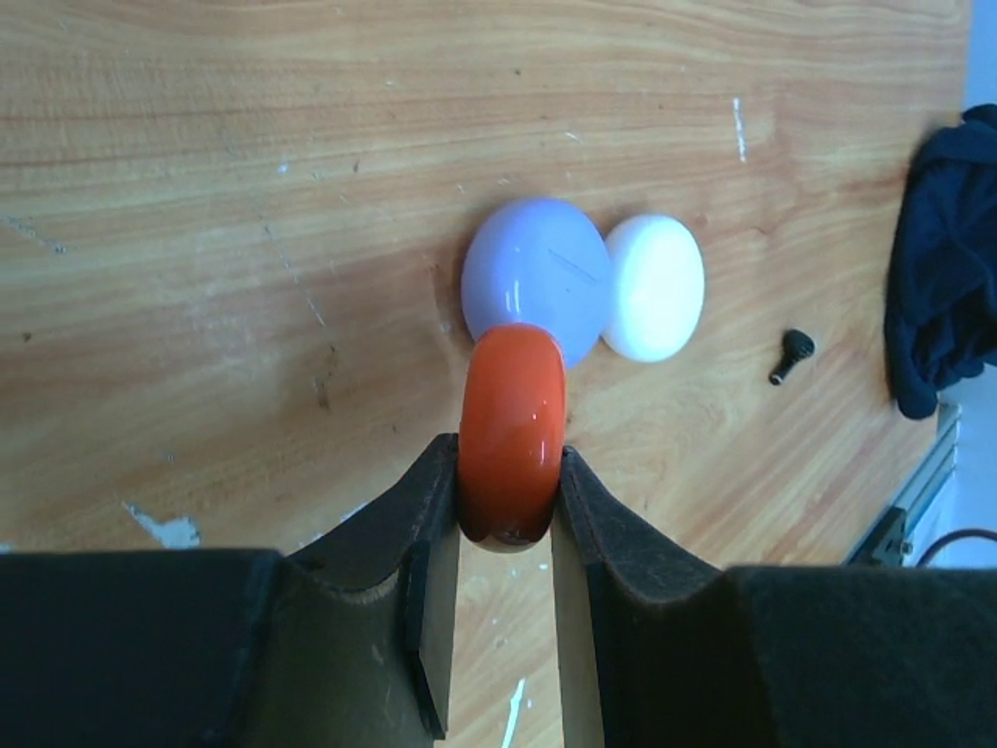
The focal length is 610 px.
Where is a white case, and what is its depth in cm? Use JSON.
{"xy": [655, 290], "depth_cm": 19.5}
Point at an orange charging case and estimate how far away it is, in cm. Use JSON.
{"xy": [511, 429], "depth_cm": 11.1}
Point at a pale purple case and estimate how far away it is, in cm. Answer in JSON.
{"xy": [536, 281], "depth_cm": 15.8}
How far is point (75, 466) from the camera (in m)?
0.111
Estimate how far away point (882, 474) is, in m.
0.472
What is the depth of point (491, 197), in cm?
16.9
